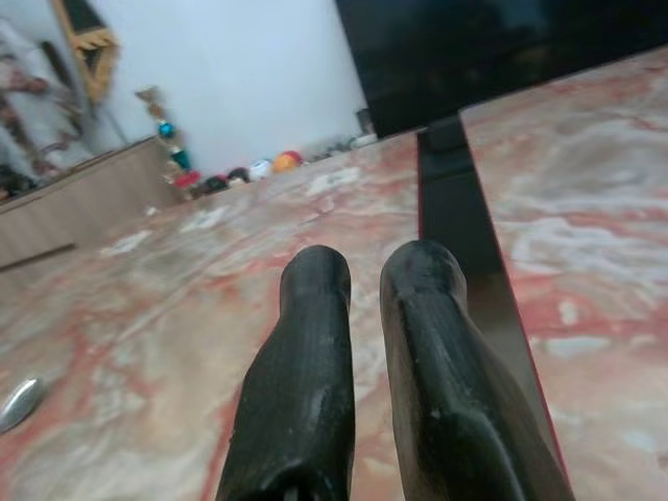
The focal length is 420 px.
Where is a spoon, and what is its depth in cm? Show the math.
Pixel: (20, 401)
Edges: (10, 396), (30, 415)
Size in pixels = √((30 - 10)² + (415 - 396)²) = 28 px
Real size ≈ 3.0 cm
Depth = focal length × real size / size in pixels = 420 × 3.0 / 28 = 45.0 cm
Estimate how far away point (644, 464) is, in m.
0.190
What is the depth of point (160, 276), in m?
0.670
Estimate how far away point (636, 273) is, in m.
0.291
